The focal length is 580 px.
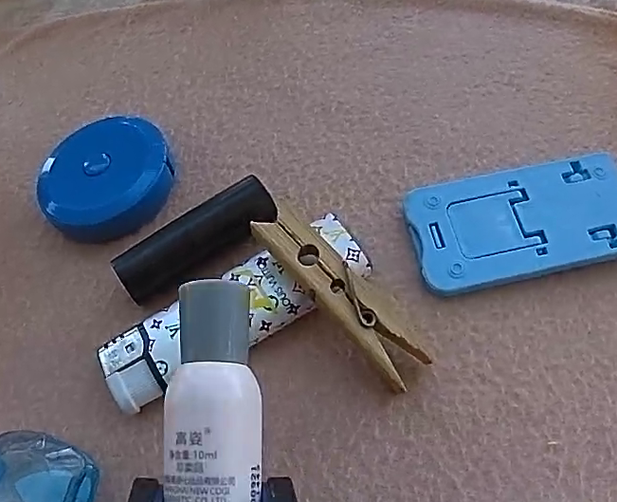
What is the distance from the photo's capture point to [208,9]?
256 millimetres

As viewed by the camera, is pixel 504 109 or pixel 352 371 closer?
pixel 352 371

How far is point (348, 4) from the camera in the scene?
245 millimetres

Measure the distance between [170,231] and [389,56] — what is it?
4.55 inches

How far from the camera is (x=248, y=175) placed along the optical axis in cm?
19.9

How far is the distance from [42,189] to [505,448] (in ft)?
0.56

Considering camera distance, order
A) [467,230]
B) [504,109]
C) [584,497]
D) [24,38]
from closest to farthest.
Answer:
[584,497] < [467,230] < [504,109] < [24,38]

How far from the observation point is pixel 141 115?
8.75 inches

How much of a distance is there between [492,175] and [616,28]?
0.399ft

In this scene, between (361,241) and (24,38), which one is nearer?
(361,241)

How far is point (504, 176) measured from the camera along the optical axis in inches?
7.13

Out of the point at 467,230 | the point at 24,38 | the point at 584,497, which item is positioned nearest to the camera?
the point at 584,497

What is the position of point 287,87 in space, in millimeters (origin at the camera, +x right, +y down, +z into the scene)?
(-7, -63, 220)

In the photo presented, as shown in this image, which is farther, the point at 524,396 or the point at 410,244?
the point at 410,244

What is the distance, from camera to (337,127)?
0.21 meters

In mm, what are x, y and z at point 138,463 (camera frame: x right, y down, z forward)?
(-47, 59, 150)

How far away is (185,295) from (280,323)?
0.04 metres

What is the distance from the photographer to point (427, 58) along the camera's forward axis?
22.2cm

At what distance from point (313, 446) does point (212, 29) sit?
184mm

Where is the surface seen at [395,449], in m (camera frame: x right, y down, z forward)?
(0.024, 0.051, 0.146)

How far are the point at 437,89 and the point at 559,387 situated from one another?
116 millimetres

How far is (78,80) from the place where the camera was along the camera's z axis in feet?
0.79

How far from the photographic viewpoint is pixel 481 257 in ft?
0.55
